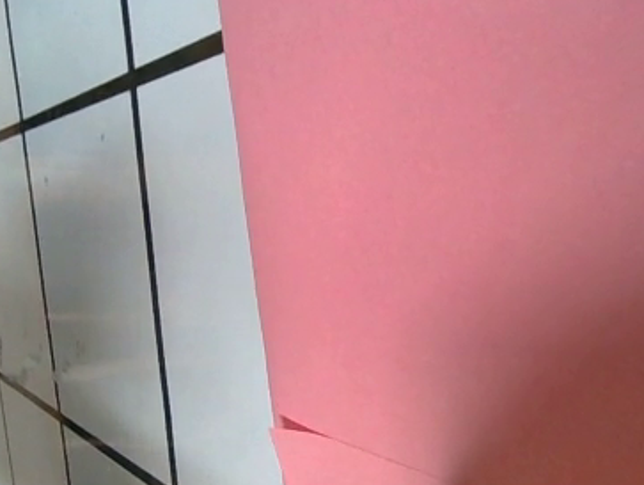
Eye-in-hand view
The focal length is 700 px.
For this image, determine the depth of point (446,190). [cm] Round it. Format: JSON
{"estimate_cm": 9}

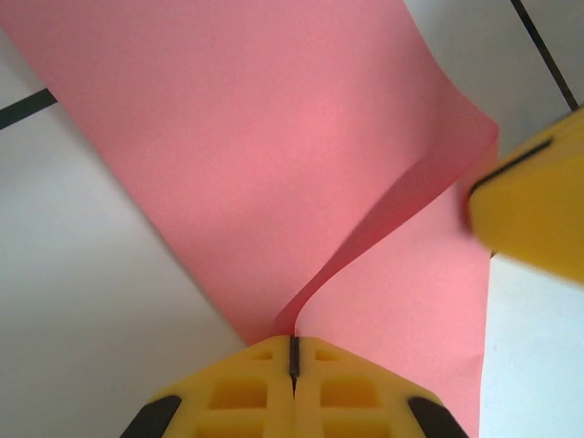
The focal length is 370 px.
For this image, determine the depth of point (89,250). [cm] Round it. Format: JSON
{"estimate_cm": 8}

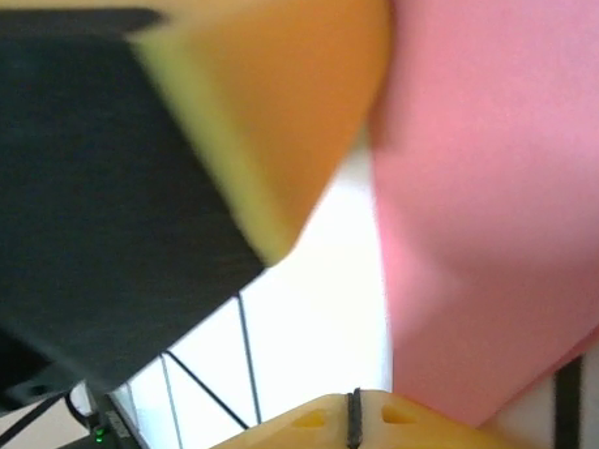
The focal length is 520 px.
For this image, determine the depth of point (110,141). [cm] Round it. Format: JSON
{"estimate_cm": 5}

